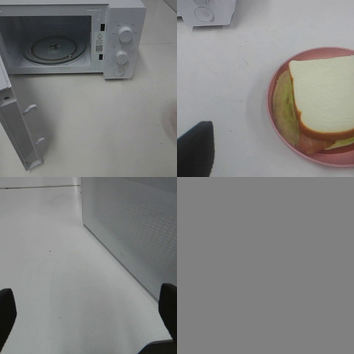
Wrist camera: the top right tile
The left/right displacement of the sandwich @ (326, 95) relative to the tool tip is 0.06 meters right.
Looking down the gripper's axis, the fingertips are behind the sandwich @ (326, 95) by 0.22 meters.
